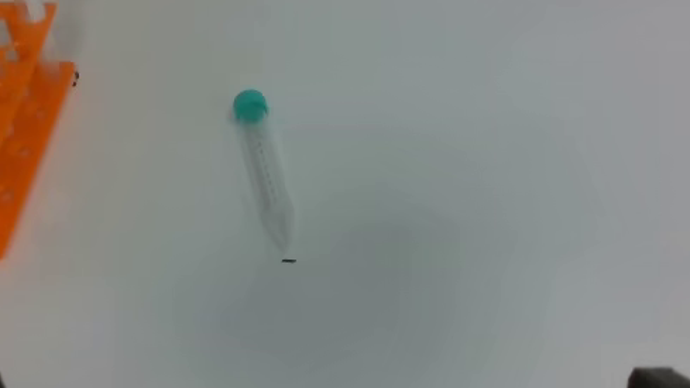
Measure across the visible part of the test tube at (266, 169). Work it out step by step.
True size ~ 2.1 cm
Opposite edges: (248, 174), (281, 166)
Size in the image = sqrt((281 - 248)**2 + (174 - 166)**2) = 34 px
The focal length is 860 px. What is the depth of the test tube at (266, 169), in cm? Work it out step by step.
Distance from the camera = focal length * true size / size in the image = 860 * 2.1 / 34 = 53.1 cm
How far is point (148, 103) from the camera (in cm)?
55.9
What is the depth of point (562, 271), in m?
0.463
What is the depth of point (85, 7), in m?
0.627
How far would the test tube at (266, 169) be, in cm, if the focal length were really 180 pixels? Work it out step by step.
Distance from the camera = focal length * true size / size in the image = 180 * 2.1 / 34 = 11.1 cm
